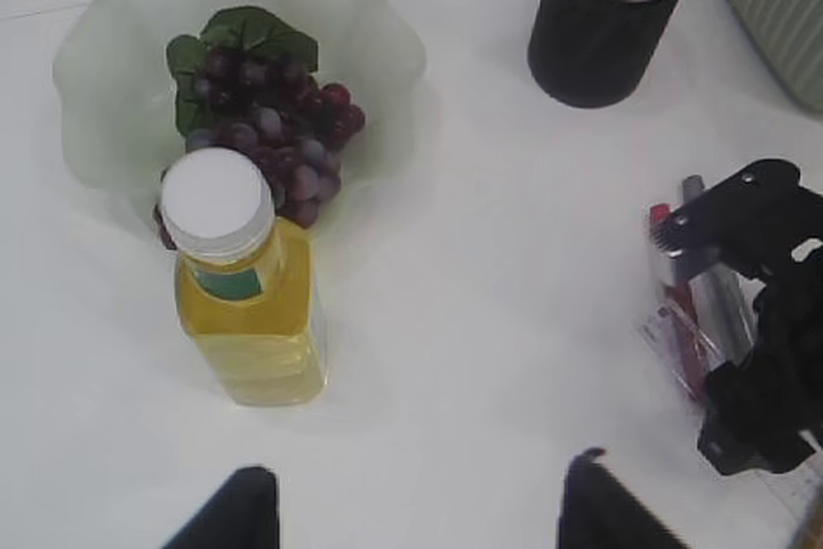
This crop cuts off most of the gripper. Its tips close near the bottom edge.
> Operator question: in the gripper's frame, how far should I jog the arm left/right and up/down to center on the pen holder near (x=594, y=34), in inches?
Right 4.2in; up 1.5in.
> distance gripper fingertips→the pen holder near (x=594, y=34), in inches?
Approximately 17.3in.
